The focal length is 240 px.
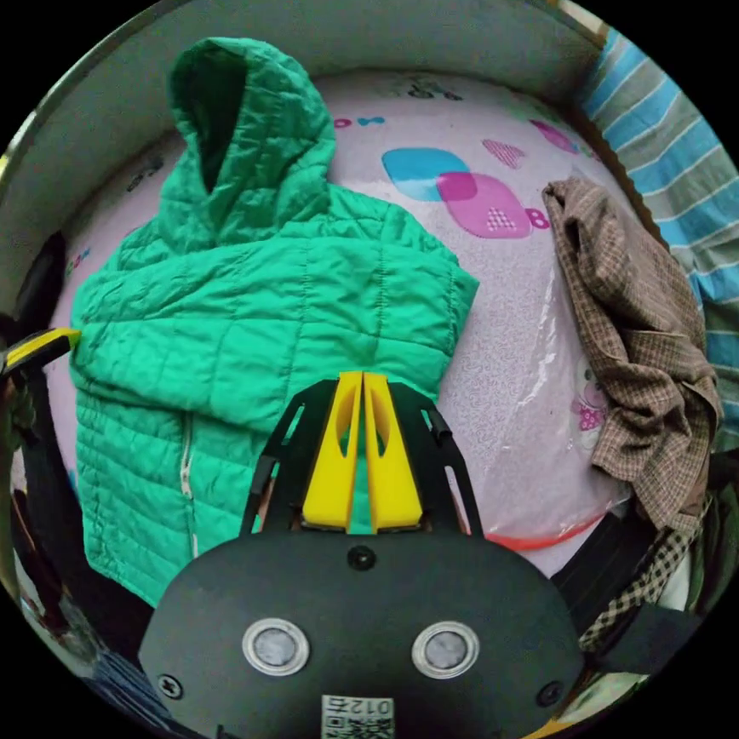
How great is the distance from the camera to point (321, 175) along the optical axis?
0.588 ft

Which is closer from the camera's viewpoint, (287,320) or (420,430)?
(420,430)

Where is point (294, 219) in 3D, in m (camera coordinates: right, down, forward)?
(-0.066, -0.134, 0.182)

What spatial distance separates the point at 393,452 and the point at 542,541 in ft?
0.870

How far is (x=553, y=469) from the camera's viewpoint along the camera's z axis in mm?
189

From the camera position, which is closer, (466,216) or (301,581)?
(301,581)

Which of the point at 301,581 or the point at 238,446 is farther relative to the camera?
the point at 238,446

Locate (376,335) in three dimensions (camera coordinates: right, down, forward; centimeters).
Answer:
(0.5, -2.3, 15.9)

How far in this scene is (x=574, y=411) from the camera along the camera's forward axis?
0.639 feet

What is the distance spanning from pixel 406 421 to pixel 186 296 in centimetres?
20.7

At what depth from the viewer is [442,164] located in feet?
0.755

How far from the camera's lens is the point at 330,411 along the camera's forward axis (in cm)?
9.0

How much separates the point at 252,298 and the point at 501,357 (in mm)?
220

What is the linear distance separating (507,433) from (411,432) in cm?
16.3

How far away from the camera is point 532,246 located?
0.710 ft

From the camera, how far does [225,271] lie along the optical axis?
0.546ft

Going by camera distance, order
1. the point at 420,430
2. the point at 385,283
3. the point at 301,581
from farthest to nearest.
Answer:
1. the point at 385,283
2. the point at 420,430
3. the point at 301,581

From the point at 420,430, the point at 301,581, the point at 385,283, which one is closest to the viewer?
the point at 301,581

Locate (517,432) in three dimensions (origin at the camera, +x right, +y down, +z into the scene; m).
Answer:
(0.138, 0.059, 0.195)

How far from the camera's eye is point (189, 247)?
18.6 cm

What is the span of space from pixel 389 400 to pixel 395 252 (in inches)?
4.79

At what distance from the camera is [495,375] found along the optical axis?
0.201 meters

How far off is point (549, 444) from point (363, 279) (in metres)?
0.231
